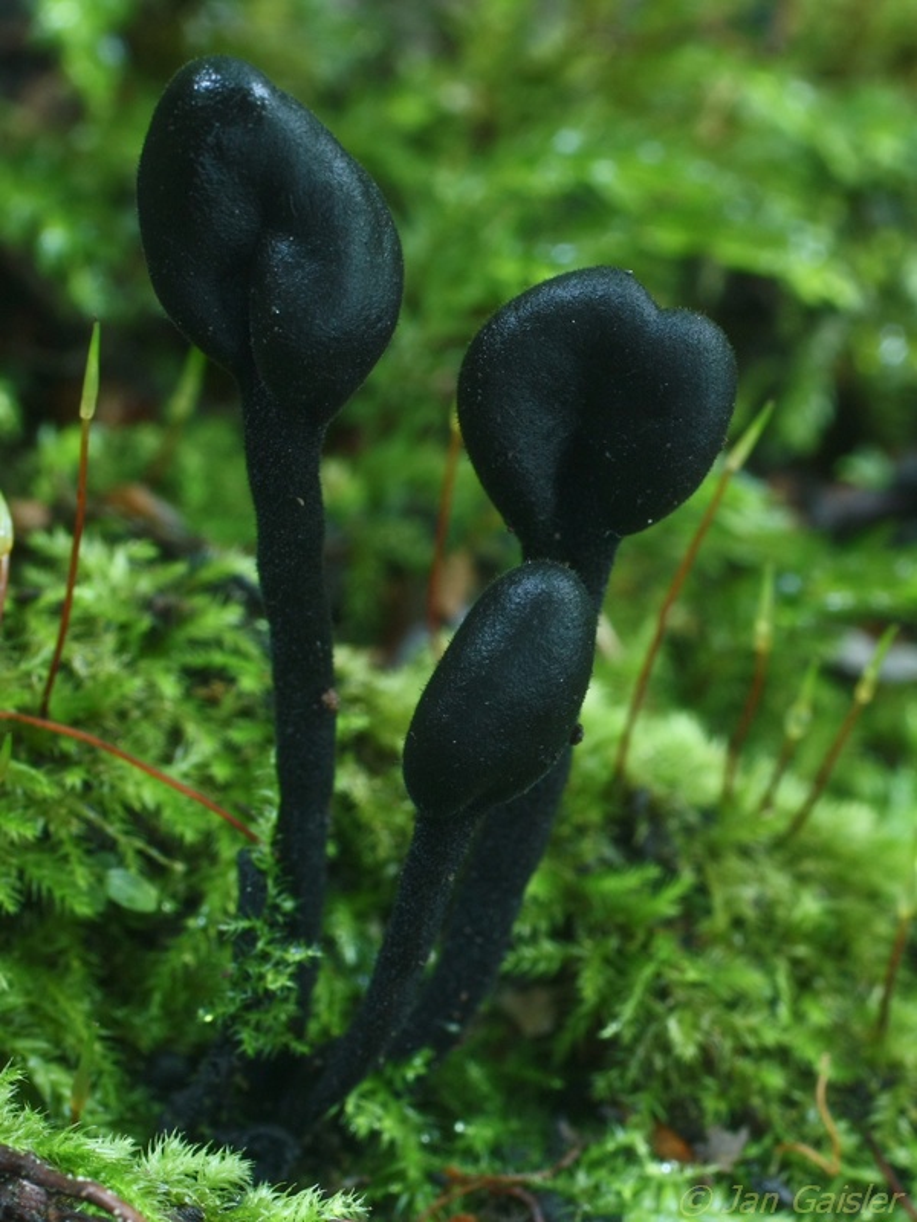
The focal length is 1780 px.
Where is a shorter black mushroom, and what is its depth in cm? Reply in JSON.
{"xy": [570, 500], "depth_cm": 8.7}
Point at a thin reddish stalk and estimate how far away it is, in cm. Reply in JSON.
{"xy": [664, 620], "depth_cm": 10.8}
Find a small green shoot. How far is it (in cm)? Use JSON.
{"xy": [80, 503], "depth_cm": 9.4}
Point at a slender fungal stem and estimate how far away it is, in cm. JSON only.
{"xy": [294, 648], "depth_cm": 8.7}
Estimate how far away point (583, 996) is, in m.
0.11
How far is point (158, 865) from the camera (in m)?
0.10
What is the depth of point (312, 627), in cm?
8.6
